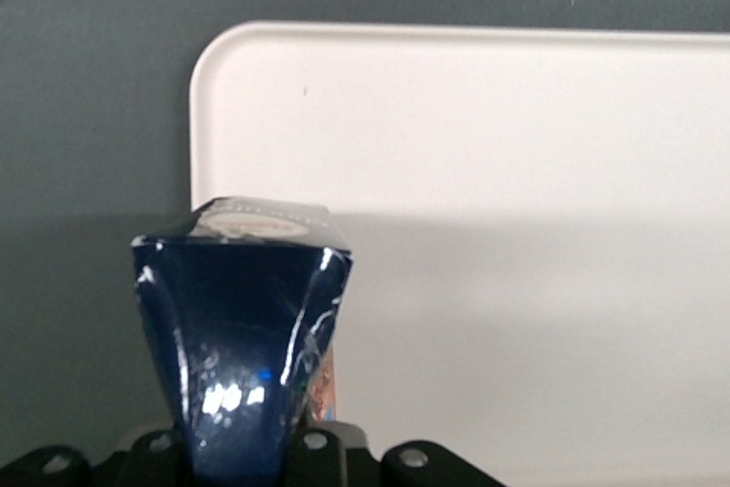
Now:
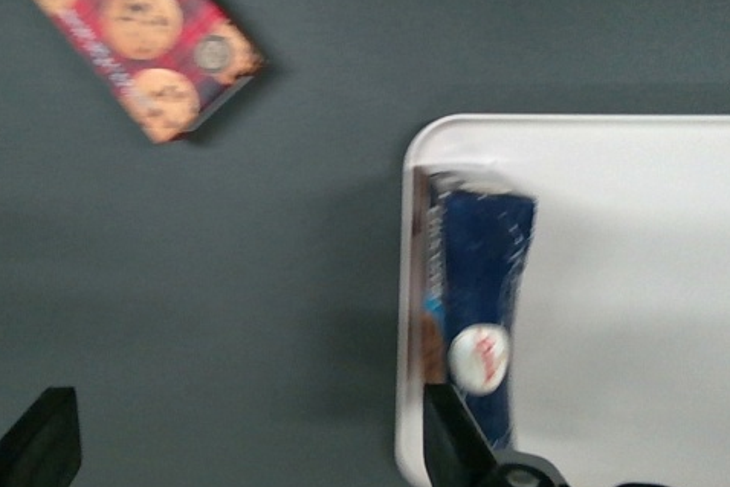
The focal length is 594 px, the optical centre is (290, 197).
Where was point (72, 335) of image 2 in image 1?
out of view
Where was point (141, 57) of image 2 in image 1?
out of view
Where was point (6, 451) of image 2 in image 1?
on the gripper
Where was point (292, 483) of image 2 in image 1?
out of view
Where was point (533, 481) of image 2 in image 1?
on the gripper
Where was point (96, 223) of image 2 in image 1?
out of view
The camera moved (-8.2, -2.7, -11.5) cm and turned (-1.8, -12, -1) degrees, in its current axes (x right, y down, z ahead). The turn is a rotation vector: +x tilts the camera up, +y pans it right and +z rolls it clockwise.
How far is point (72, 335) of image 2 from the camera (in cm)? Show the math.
Same point in image 1: out of view, so can't triangulate
Estimated depth: about 43.0 cm
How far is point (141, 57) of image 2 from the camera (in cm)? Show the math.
Same point in image 1: out of view, so can't triangulate
Estimated depth: about 35.6 cm
